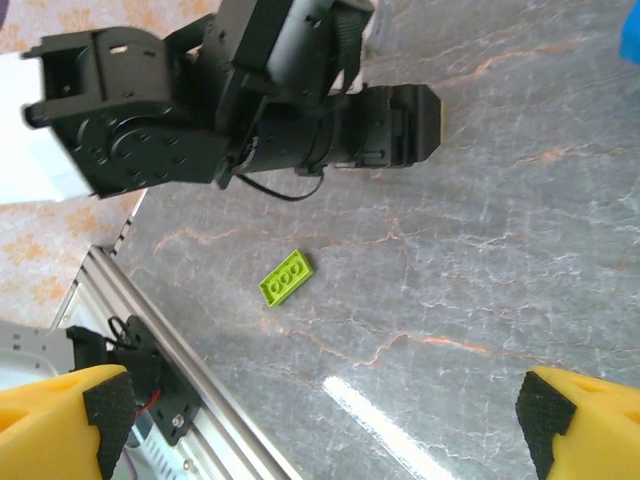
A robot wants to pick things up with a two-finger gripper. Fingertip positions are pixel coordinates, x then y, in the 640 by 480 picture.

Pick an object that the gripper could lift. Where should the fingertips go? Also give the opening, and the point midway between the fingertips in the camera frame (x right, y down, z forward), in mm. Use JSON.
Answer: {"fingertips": [[280, 260], [300, 299]], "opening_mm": 54, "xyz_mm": [-38, 47, 434]}

